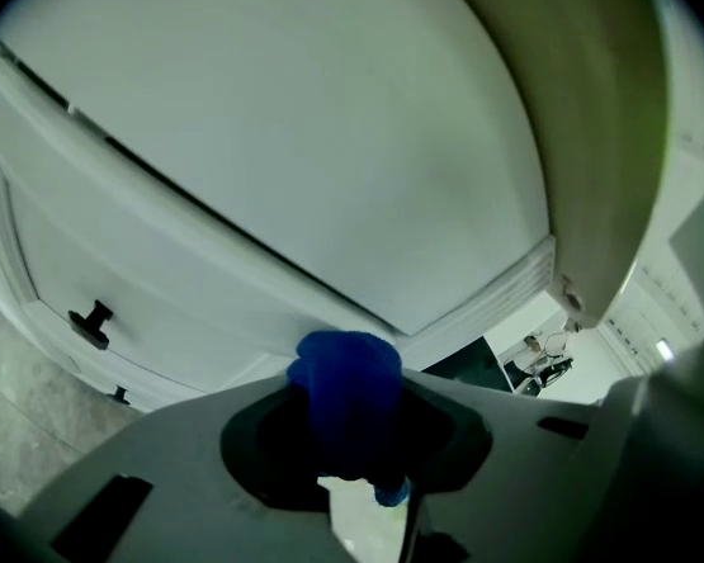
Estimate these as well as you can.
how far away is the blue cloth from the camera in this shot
6.4 cm.

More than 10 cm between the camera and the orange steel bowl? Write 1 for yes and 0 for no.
I can't tell, because I don't see any orange steel bowl.

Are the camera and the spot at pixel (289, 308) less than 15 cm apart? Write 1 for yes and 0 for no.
1

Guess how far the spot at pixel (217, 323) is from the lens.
7.0 cm.

